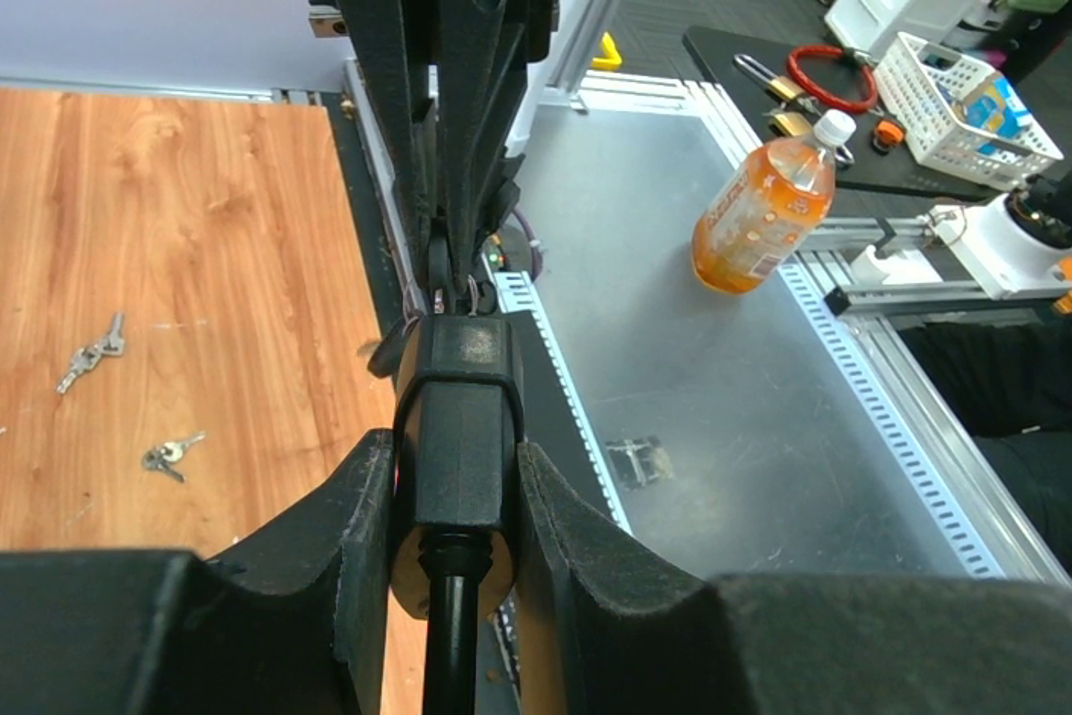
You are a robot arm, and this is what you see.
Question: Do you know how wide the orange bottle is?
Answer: Roughly 9.3 cm

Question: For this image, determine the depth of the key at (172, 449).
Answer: Roughly 47.3 cm

